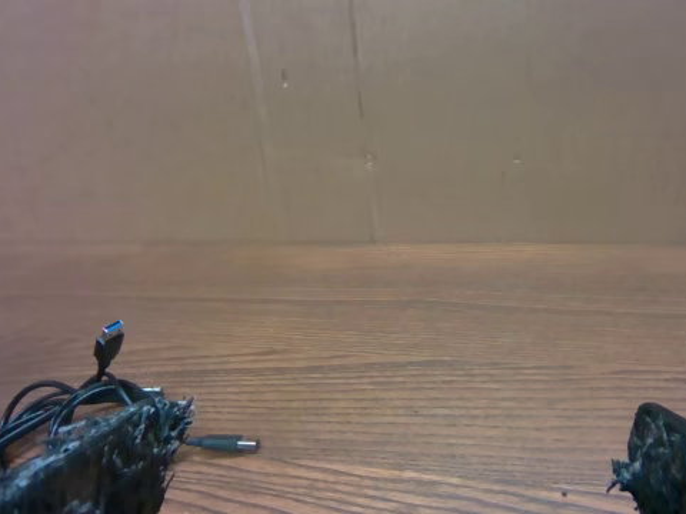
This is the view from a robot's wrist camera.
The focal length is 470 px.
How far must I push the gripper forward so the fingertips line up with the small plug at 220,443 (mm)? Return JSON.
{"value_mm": 172}
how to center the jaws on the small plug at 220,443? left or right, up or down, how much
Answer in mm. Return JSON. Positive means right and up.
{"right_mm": -134, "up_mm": -190}
